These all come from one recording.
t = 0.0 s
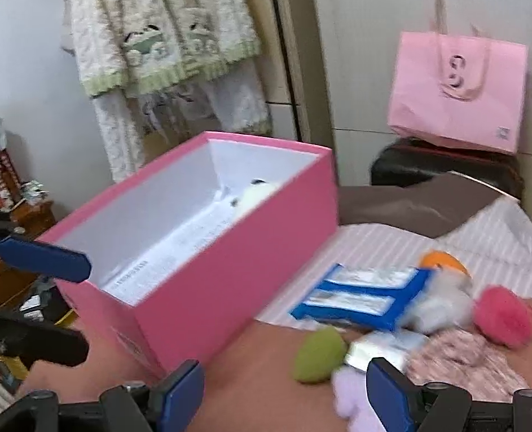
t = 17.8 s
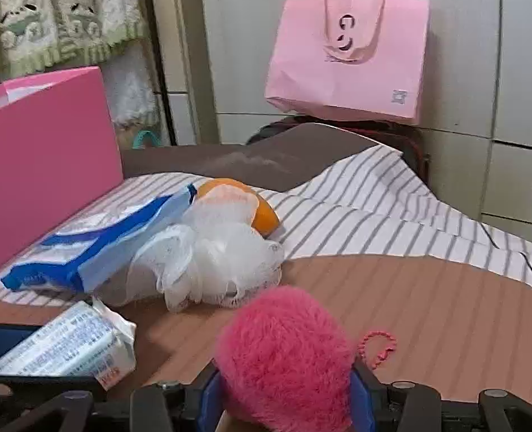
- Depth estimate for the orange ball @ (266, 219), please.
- approx. 9.3 inches
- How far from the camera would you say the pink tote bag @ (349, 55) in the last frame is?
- approx. 28.1 inches
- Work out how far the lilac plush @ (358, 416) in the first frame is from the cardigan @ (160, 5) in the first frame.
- approx. 42.5 inches
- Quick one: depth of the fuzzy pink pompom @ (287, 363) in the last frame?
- approx. 4.1 inches
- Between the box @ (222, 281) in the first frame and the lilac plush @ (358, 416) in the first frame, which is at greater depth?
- the box
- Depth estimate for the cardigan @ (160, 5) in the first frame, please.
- approx. 39.3 inches
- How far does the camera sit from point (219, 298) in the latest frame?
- approx. 7.5 inches
